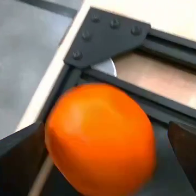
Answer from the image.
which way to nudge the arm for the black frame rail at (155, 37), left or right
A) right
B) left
A
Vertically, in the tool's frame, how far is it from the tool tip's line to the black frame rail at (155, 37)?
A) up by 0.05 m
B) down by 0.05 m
A
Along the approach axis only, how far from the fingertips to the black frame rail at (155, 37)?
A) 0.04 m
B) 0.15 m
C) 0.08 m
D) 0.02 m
C
